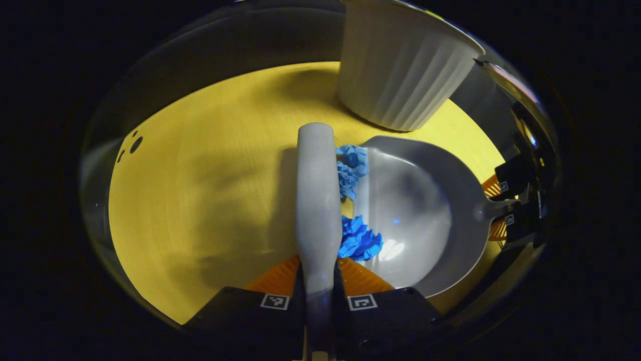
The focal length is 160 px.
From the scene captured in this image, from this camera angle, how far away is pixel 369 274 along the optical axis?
96mm

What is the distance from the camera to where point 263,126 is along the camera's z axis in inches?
9.88

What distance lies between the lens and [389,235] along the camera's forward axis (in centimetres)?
17.1

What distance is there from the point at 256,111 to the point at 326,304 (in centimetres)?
34.1

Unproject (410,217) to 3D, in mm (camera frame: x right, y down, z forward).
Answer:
(118, 49, 181)

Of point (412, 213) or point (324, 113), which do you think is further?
point (324, 113)

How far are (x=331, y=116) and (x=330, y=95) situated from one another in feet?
0.254

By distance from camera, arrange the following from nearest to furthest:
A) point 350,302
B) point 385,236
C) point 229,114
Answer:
point 350,302 < point 385,236 < point 229,114

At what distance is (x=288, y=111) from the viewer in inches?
10.46

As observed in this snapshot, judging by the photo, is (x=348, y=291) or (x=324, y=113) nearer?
(x=348, y=291)

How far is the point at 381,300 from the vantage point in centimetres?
6.1

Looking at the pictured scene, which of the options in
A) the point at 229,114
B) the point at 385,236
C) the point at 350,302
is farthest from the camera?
the point at 229,114

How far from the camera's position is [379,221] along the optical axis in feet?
0.592

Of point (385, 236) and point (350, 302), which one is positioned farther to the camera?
point (385, 236)

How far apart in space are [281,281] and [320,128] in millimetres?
153

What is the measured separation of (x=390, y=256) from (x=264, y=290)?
0.151 m

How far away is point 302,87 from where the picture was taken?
0.972 ft

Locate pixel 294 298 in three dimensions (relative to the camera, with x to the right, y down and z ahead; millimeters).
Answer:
(-15, 74, 69)

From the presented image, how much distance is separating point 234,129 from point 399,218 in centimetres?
31.3

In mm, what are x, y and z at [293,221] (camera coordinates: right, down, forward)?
(-34, 54, 198)

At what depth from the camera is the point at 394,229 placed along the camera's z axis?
174 millimetres

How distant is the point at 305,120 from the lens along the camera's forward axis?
0.257 meters

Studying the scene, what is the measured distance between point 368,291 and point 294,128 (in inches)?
10.33
